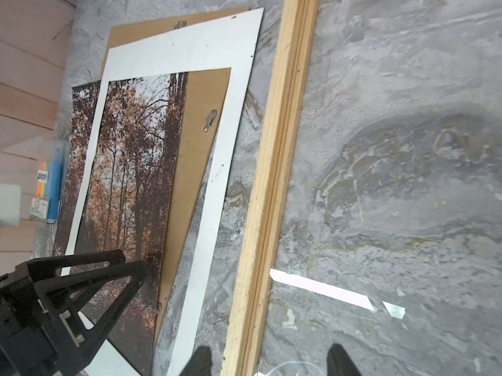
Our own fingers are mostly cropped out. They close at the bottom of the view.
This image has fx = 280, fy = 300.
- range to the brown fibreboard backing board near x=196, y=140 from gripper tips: 23.0 centimetres
